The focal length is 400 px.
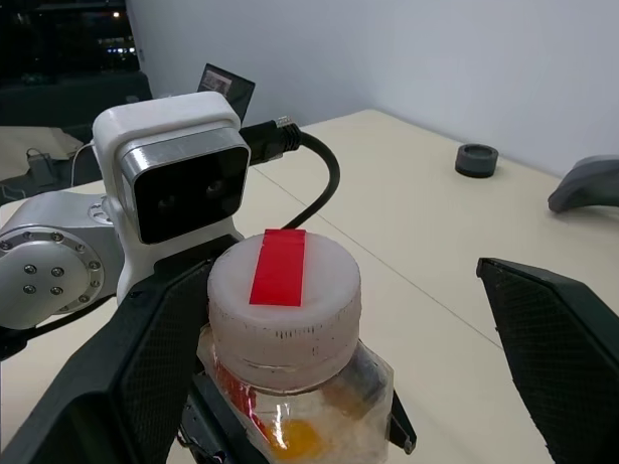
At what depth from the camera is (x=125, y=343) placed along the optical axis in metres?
0.06

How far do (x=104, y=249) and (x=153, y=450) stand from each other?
0.529 ft

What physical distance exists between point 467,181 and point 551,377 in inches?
23.26

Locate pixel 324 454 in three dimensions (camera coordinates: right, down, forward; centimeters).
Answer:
(0.4, 5.6, 10.0)

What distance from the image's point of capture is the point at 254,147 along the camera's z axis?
0.15 m

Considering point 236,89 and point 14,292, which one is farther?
point 236,89

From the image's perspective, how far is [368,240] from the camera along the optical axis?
49.4cm

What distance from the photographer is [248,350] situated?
0.09 meters

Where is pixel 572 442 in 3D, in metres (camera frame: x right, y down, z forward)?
(0.046, 0.037, 0.069)

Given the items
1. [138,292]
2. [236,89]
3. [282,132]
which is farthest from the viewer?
[236,89]

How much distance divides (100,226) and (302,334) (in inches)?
6.12

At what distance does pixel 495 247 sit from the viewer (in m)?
0.48

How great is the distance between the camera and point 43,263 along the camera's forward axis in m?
0.19

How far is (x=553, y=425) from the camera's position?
0.07 metres

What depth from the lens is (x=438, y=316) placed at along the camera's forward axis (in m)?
0.39

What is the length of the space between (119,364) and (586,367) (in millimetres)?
74

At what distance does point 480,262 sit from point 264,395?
6.5cm

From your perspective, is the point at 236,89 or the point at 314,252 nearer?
the point at 314,252

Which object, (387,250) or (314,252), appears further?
(387,250)

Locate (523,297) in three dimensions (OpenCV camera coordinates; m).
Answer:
(0.045, 0.014, 0.084)

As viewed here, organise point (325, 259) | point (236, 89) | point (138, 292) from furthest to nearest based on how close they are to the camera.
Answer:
point (236, 89), point (325, 259), point (138, 292)

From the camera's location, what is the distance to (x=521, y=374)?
0.08 meters

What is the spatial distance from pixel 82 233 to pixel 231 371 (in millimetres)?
141
